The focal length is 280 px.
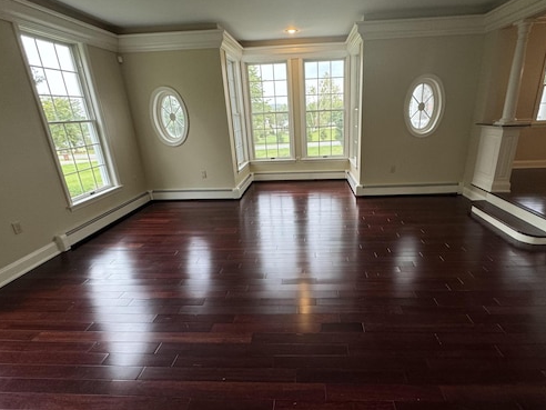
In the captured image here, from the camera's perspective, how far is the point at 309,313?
2116mm

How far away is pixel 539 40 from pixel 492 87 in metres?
1.60

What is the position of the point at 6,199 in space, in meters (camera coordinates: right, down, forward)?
(-2.58, -0.05, 2.99)

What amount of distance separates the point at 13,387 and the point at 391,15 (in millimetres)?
5443

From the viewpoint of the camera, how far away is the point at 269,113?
5.88 metres

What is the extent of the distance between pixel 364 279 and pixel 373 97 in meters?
3.15

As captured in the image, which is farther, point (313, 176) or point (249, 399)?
point (313, 176)

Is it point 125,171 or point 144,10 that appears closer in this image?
point 144,10

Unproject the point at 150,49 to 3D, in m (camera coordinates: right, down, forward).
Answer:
(-1.89, -2.43, 4.63)

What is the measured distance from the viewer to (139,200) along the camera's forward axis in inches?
199

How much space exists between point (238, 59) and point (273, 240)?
384 centimetres

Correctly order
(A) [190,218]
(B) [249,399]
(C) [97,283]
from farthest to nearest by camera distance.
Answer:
(A) [190,218] > (C) [97,283] > (B) [249,399]

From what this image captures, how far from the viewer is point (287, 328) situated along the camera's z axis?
1.99 metres

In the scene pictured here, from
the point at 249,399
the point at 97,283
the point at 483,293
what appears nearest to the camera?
the point at 249,399

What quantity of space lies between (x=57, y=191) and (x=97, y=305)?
1.81 metres

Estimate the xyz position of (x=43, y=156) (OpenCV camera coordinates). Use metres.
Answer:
(-2.55, -0.55, 3.41)

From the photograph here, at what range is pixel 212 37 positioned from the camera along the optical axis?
14.4 ft

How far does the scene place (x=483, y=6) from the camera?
12.1 ft

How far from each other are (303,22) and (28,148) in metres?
3.95

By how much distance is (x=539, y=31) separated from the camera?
425 centimetres

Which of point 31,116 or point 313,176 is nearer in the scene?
point 31,116

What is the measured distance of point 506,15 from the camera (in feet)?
11.1

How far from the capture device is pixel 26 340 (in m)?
2.15
